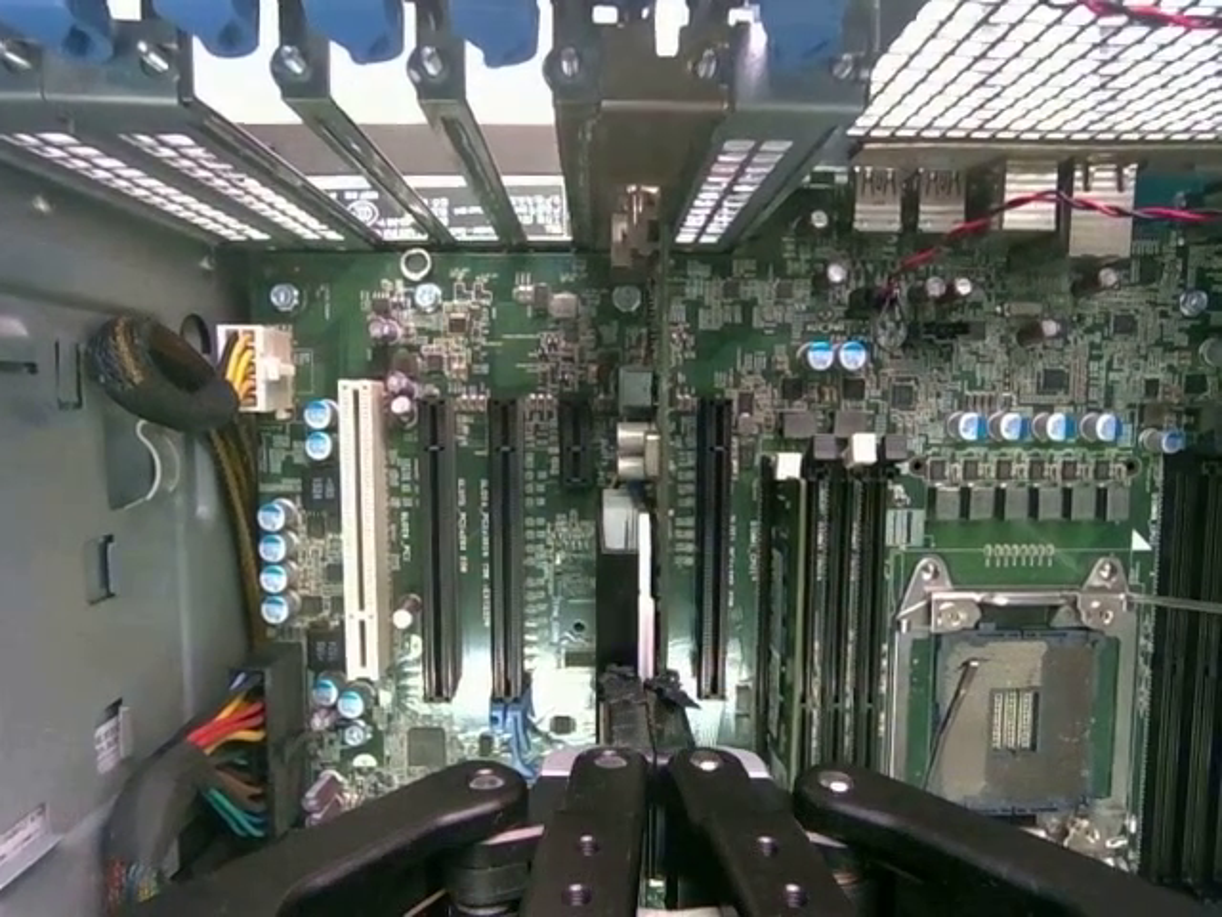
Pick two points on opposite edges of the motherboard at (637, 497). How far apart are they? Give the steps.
Actual size: about 27.5 cm
Endpoints: (259, 468), (1158, 538)
Apparent size = sqrt((1158 - 259)^2 + (538 - 468)^2) = 902 px
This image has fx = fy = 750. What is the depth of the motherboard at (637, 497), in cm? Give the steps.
Depth = focal length * actual size / apparent size = 750 * 27.5 / 902 = 22.9 cm
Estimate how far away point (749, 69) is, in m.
0.112
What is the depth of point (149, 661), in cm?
18.3
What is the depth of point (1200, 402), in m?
0.227
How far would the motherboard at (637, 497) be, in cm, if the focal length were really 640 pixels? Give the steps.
Depth = focal length * actual size / apparent size = 640 * 27.5 / 902 = 19.5 cm
